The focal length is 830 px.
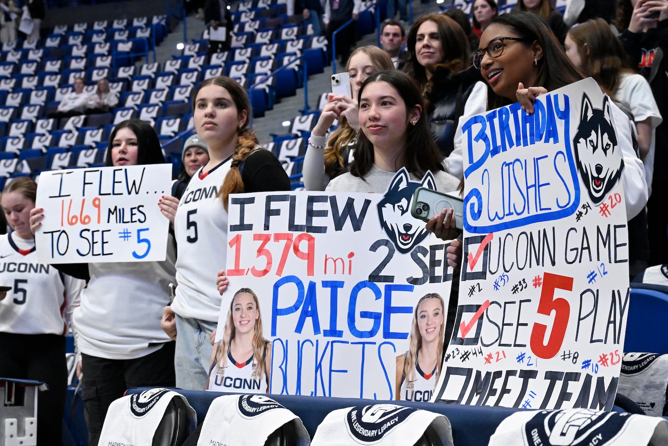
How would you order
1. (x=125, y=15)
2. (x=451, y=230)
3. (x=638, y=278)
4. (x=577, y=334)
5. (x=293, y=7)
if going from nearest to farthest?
(x=577, y=334)
(x=451, y=230)
(x=638, y=278)
(x=293, y=7)
(x=125, y=15)

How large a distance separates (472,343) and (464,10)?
8034mm

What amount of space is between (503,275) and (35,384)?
262 centimetres

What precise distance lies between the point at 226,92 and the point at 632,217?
1687 millimetres

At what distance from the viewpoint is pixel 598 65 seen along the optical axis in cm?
345

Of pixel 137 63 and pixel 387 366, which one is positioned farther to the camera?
pixel 137 63

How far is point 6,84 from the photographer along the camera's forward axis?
14797 millimetres

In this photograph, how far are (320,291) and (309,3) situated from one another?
1087 centimetres

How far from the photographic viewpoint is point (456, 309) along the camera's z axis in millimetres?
2387

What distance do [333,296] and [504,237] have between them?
23.3 inches

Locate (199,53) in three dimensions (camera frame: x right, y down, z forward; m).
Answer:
(-2.29, -2.88, 14.09)

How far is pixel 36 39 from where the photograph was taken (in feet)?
54.4

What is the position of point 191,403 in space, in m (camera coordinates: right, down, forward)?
(-0.36, 0.45, 2.07)

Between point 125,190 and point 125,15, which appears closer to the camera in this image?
point 125,190

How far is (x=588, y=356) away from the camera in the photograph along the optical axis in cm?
180

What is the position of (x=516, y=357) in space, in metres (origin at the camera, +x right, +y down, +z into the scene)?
(0.42, 0.31, 1.91)

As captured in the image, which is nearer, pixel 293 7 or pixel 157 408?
pixel 157 408

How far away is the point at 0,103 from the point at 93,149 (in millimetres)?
3938

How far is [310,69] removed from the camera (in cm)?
1130

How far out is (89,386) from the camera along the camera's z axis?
136 inches

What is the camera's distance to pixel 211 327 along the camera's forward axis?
9.55ft

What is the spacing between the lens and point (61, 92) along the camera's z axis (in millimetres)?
13867

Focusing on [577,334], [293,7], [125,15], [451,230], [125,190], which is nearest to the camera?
[577,334]
